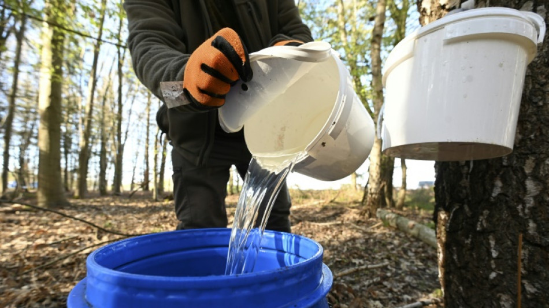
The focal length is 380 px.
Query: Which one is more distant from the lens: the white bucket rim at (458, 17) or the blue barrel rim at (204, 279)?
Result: the white bucket rim
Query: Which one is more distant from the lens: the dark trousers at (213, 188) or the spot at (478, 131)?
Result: the dark trousers at (213, 188)
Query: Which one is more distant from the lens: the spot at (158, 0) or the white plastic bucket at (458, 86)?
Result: the spot at (158, 0)
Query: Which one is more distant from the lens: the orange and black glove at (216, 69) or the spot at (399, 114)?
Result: the spot at (399, 114)
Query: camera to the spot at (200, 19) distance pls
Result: approx. 1094 millimetres
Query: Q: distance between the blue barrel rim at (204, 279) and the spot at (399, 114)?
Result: approx. 530 millimetres
